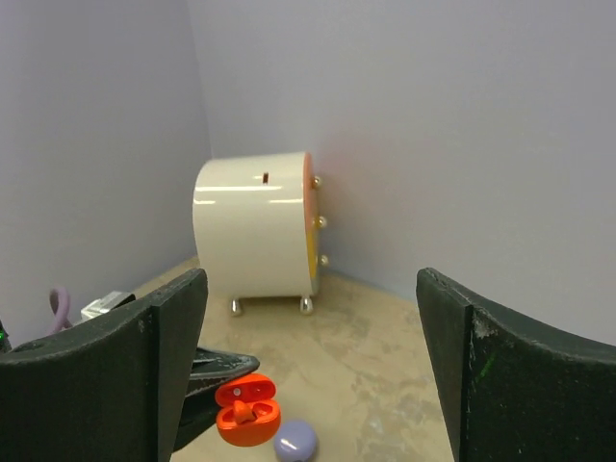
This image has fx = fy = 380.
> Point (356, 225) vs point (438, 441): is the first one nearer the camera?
No.
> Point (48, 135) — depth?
Along the camera's viewing axis, point (48, 135) is 60.4 cm out.
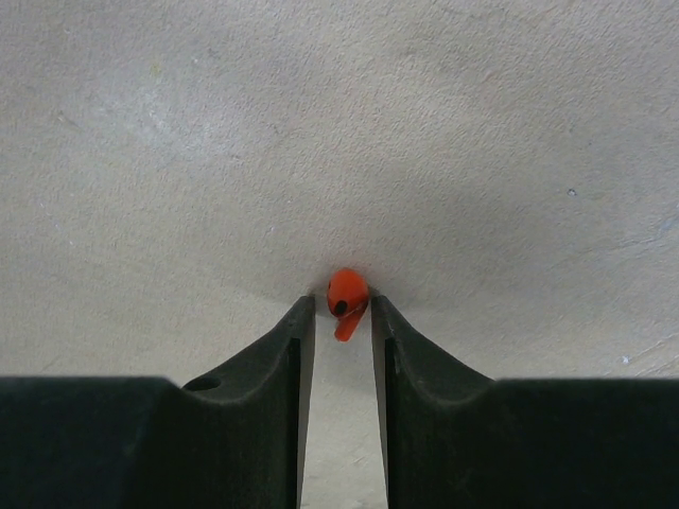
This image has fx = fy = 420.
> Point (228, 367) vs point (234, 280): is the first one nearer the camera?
Yes.
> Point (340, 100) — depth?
Along the camera's viewing axis, point (340, 100) is 11.4 cm out.
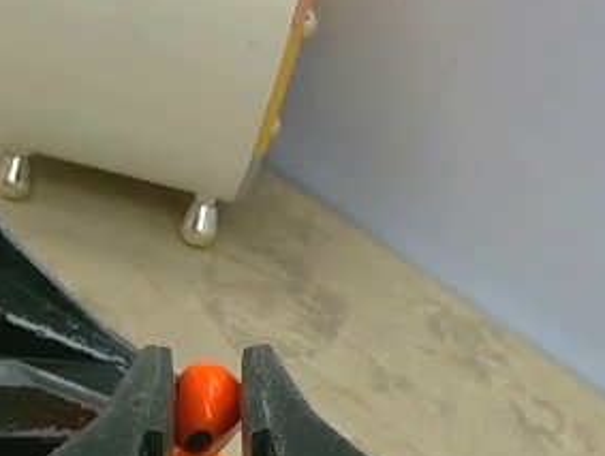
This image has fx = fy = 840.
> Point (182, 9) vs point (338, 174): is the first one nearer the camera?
Yes.
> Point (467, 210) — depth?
Along the camera's viewing axis, point (467, 210) is 61.5 cm out.
